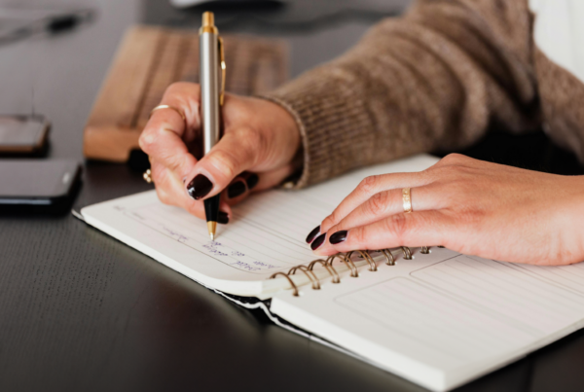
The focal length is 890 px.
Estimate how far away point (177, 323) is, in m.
0.410
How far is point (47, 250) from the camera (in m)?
0.472
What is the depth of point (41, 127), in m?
0.618
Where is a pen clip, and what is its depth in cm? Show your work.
Location: (222, 70)
Edge pixels: (220, 37), (222, 105)
Apparent size = sqrt((222 - 220)**2 + (105 - 37)**2) = 68 px
Actual size ~ 3.9 cm
Distance from the camera = focal length * actual size / apparent size = 890 * 3.9 / 68 = 51.0 cm
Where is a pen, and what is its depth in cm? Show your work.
Location: (210, 99)
Edge pixels: (208, 12), (212, 239)
Apparent size = sqrt((212 - 208)**2 + (239 - 12)**2) = 227 px
Actual size ~ 12.9 cm
Distance from the camera = focal length * actual size / apparent size = 890 * 12.9 / 227 = 50.6 cm
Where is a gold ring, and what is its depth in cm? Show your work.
Location: (168, 107)
Edge pixels: (152, 109), (184, 115)
Apparent size = sqrt((184 - 152)**2 + (115 - 109)**2) = 33 px
Actual size ~ 1.9 cm
Distance from the camera = focal length * actual size / apparent size = 890 * 1.9 / 33 = 51.2 cm
